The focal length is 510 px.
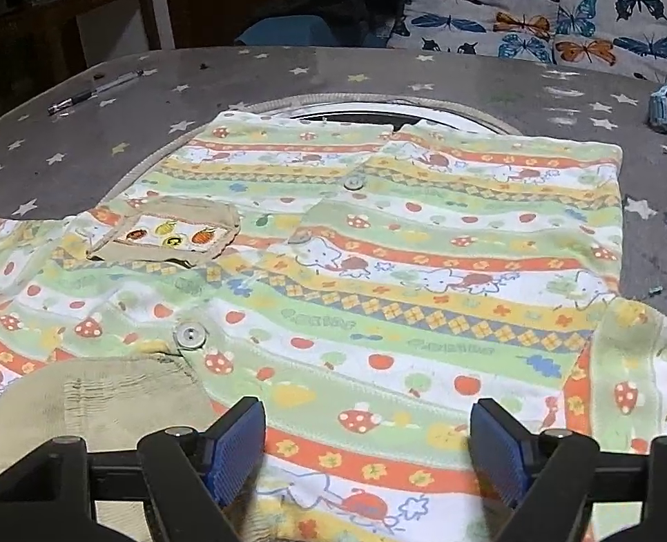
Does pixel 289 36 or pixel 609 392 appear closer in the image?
pixel 609 392

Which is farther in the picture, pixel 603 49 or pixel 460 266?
pixel 603 49

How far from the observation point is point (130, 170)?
15.20 inches

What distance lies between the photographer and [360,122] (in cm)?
41.7

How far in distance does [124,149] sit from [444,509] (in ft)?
1.312

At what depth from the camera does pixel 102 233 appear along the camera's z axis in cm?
29.9

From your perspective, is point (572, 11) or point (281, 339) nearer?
point (281, 339)

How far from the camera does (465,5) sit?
163.8cm

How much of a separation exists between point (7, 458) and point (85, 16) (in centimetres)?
325.9

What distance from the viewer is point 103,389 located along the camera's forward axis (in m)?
0.185

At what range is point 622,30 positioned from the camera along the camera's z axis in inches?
56.51

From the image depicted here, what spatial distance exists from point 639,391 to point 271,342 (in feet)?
0.489

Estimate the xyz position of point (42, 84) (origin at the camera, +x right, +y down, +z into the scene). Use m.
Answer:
(-2.092, -1.331, 3.078)

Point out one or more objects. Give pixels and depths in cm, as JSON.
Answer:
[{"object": "beige ribbed hem", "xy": [90, 413], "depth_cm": 17.6}]

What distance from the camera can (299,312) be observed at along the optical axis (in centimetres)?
22.6

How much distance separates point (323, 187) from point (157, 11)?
271.8cm

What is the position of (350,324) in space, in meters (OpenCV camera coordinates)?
(0.007, 0.023, 0.218)

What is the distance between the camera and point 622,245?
24.9 cm
